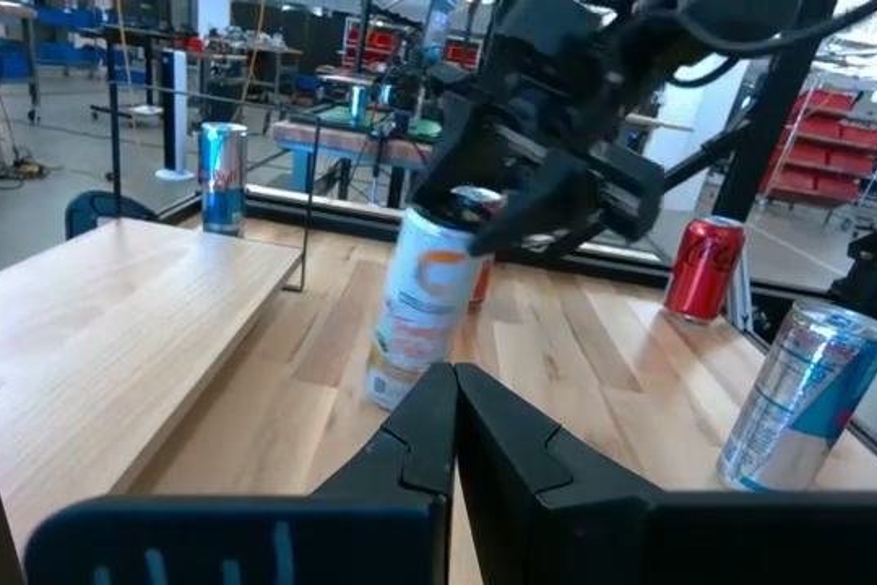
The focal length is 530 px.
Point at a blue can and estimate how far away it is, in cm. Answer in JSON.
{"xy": [221, 137], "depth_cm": 62.3}
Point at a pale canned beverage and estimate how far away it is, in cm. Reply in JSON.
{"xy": [832, 343], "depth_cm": 30.4}
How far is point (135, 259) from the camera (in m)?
0.46
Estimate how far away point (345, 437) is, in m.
0.36
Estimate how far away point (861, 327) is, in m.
0.31
